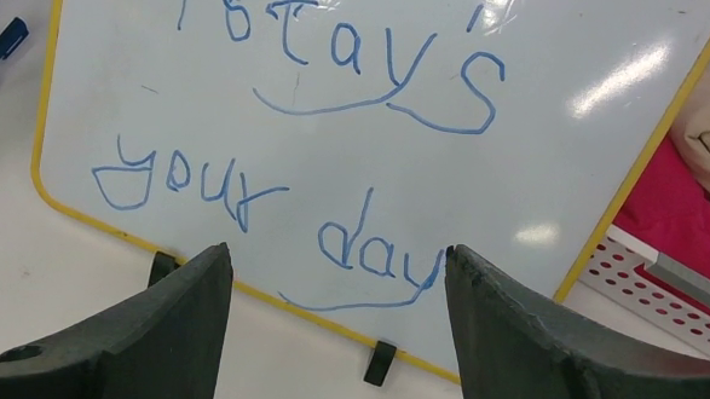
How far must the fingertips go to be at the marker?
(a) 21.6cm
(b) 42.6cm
b
